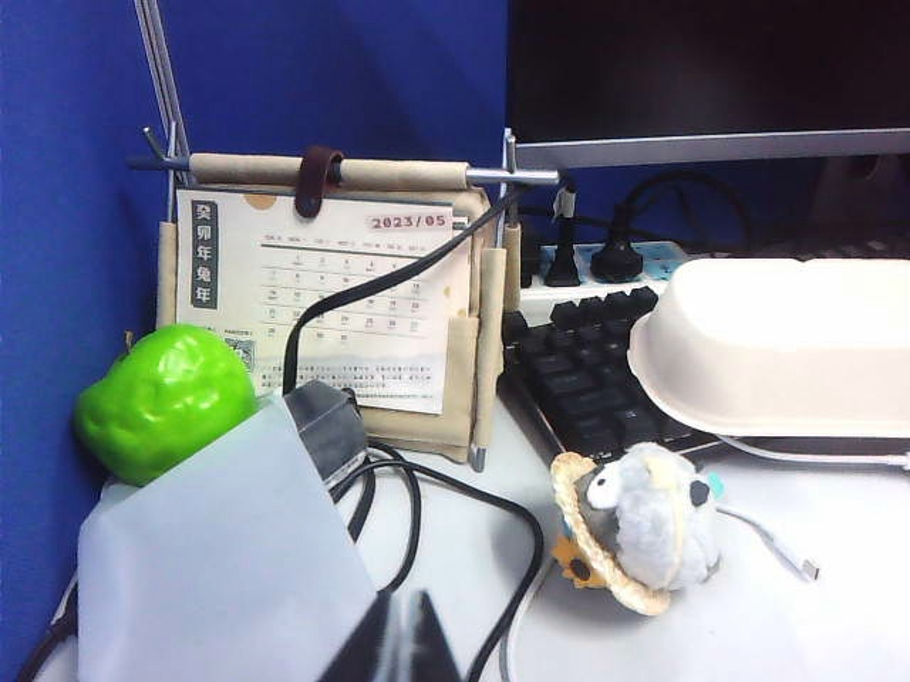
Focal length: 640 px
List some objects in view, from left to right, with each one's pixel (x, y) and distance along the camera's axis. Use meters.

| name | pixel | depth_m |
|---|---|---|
| green plastic fruit | [179, 388] | 0.301 |
| desk calendar | [249, 266] | 0.362 |
| white USB cable | [506, 647] | 0.261 |
| black plug | [531, 245] | 0.456 |
| black plug | [563, 272] | 0.479 |
| black keyboard | [569, 380] | 0.365 |
| black computer monitor | [592, 83] | 0.377 |
| black plug | [617, 262] | 0.479 |
| gray plush toy | [650, 507] | 0.246 |
| white power strip | [661, 259] | 0.517 |
| white plastic container | [730, 347] | 0.318 |
| white USB cable | [808, 569] | 0.290 |
| black keyboard | [889, 246] | 0.484 |

